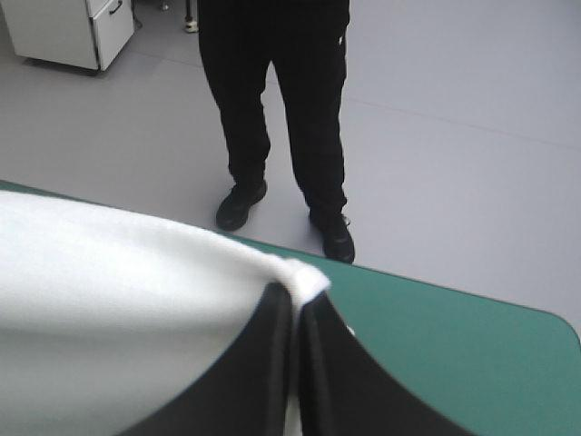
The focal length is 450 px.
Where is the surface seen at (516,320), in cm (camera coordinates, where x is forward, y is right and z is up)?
(57.0, 28.6, -15.5)

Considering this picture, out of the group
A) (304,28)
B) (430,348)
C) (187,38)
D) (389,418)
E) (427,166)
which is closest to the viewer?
(389,418)

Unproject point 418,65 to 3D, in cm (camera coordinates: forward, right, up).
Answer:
(240.2, 69.0, 69.8)

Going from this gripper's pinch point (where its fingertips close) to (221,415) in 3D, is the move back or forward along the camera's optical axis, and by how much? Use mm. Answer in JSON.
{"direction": "back", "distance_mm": 59}

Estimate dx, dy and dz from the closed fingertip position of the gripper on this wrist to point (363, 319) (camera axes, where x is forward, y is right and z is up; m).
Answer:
(0.417, 0.088, -0.115)

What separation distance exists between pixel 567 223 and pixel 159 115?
1.659 meters

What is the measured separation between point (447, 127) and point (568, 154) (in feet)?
1.731

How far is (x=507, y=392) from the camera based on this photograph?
1.642 feet

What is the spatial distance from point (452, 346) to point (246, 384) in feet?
1.707

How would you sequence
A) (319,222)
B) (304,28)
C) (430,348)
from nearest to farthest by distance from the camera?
(430,348), (304,28), (319,222)

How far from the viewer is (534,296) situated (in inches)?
57.03

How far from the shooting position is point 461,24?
283.8 centimetres

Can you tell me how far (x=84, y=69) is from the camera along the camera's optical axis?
80.54 inches

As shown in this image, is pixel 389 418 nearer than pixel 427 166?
Yes

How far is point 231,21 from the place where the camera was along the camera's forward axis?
931 mm

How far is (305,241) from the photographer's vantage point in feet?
4.845

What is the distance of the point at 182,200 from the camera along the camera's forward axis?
1.579 metres

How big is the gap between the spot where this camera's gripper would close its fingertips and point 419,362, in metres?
0.443

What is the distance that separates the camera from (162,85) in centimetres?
204.5

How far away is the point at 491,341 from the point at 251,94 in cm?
77.7

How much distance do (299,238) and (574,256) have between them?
96.9 cm

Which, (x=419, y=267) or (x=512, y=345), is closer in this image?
(x=512, y=345)

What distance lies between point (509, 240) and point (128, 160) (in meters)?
1.420

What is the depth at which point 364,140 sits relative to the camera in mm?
1899

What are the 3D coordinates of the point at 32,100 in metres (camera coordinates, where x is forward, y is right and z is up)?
(1.882, -1.069, 0.401)

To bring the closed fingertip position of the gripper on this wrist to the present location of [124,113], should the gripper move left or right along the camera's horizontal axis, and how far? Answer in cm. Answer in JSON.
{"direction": "left", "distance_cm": 68.6}

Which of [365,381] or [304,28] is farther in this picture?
[304,28]
